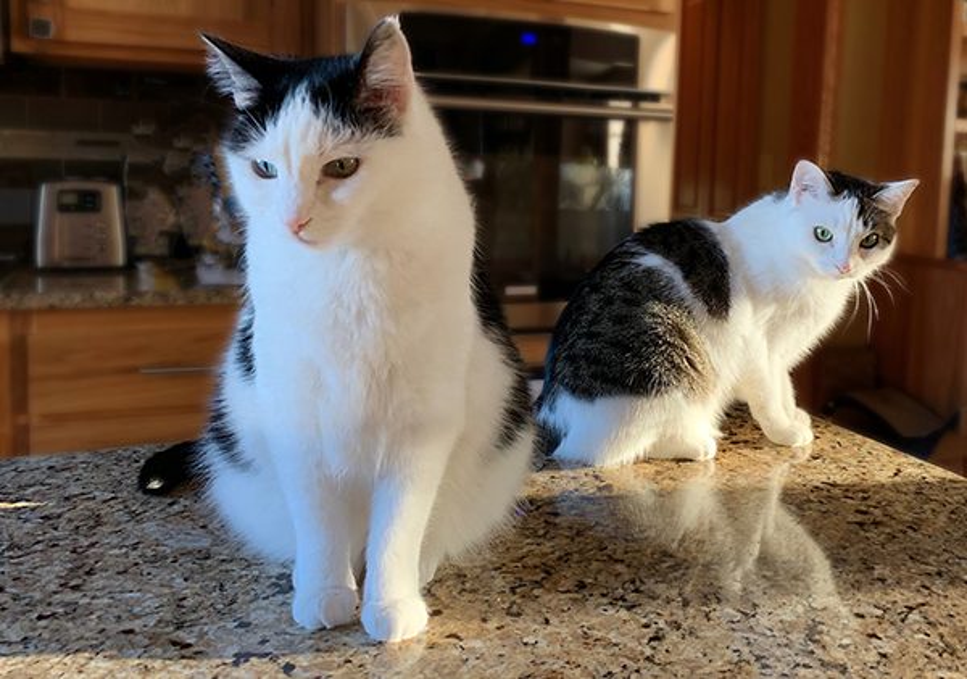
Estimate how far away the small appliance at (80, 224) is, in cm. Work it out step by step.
Edges: (34, 224), (124, 224)
True span ≈ 24.1 cm
Apparent span = 124 − 34 = 90 px
Focal length ≈ 860 px
Distance from the camera = focal length × true span ÷ apparent span = 860 × 24.1 ÷ 90 = 230.3 cm
